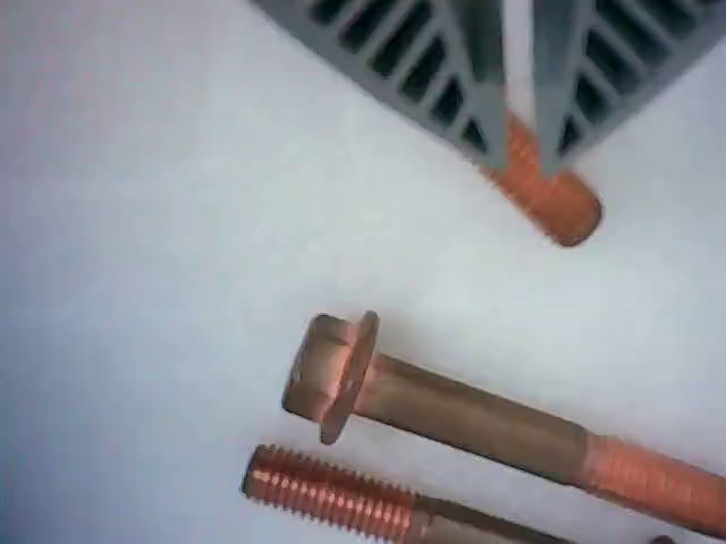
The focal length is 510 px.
**what is distance of point column 722, row 205 to the camera
(Unit: cm) A rough figure will do.**
18

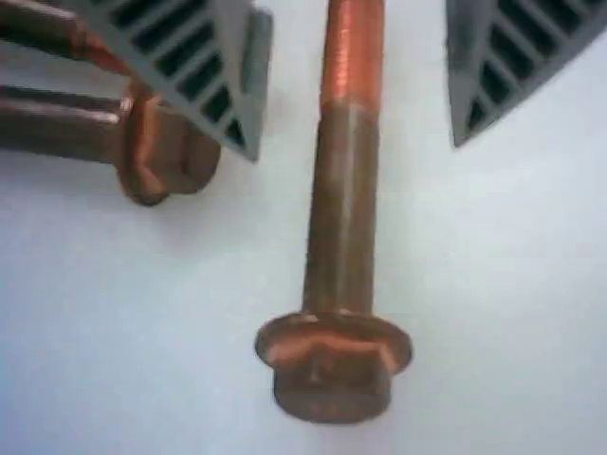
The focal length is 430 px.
**what is distance of point column 390, row 232 to the camera
(Unit: cm) A rough figure will do.**
16

